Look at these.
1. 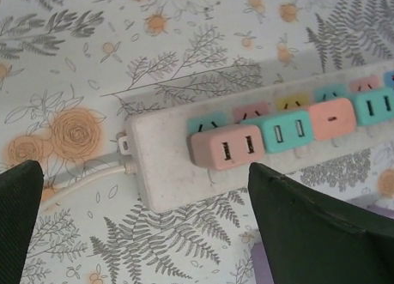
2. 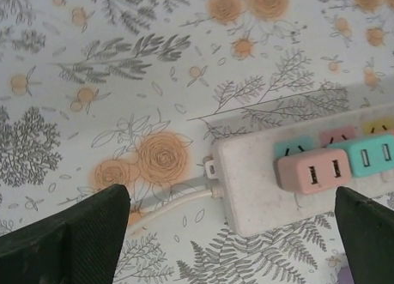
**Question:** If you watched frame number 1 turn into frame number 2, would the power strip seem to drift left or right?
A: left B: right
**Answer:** B

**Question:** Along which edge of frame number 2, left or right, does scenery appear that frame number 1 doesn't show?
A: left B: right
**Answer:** A

